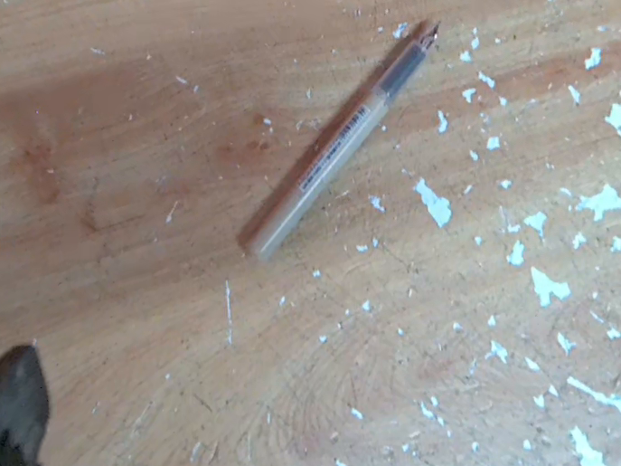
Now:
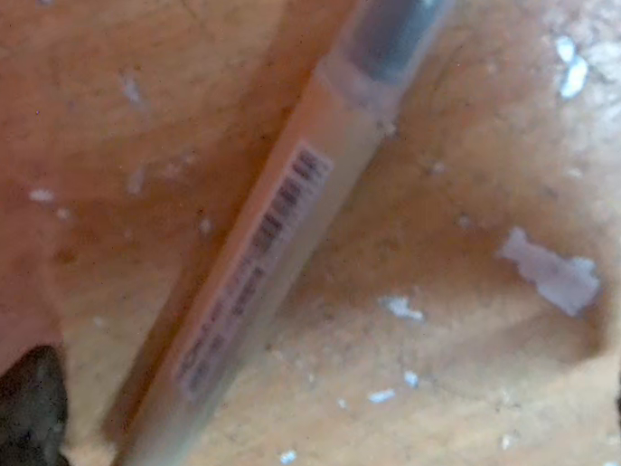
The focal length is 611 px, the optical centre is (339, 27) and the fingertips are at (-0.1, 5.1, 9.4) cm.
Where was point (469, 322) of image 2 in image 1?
[401, 218]
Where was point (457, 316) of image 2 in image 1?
[397, 213]
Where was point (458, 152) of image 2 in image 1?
[404, 142]
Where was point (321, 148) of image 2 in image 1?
[367, 107]
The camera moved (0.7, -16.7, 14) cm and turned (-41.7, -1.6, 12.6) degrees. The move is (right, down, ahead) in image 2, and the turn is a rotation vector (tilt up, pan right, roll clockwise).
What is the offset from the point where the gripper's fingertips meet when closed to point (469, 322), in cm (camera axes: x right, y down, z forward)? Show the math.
Same point in image 1: (401, 218)
Lens distortion: small
Corrected for the turn = (401, 218) rotated by (41.7, 1.6, -12.6) degrees = (413, -268)
Parallax in y = -268 − 322 = -590 px
Pixels from centre = -268 − 27 = -295 px
Depth = (focal length × move down − pixels from centre × move ahead) ÷ parallax = (611 × (-16.7) − (-295) × 14) ÷ (-590) = (-10203.7 − (-4130)) ÷ (-590) = -6073.7 ÷ (-590) = 10.3 cm
Right of the camera ≈ 2.2 cm
Down from the camera ≈ 4.6 cm
From the fingertips = (right, down, depth) − fingertips = (2.2, 4.6, 10.3) − (-0.1, 5.1, 9.4) = (2.3, -0.5, 0.9) cm
Between the fingers? maybe
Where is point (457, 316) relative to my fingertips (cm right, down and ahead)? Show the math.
Same point in image 1: (397, 213)
Lens distortion: small
Corrected for the turn = (397, 213) rotated by (41.7, 1.6, -12.6) degrees = (408, -273)
Parallax in y = -273 − 316 = -589 px
Pixels from centre = -273 − 27 = -300 px
Depth = (focal length × move down − pixels from centre × move ahead) ÷ parallax = (611 × (-16.7) − (-300) × 14) ÷ (-589) = (-10203.7 − (-4200)) ÷ (-589) = -6003.7 ÷ (-589) = 10.2 cm
Right of the camera ≈ 2.0 cm
Down from the camera ≈ 4.5 cm
From the fingertips = (right, down, depth) − fingertips = (2.0, 4.5, 10.2) − (-0.1, 5.1, 9.4) = (2.1, -0.6, 0.8) cm
Between the fingers? maybe
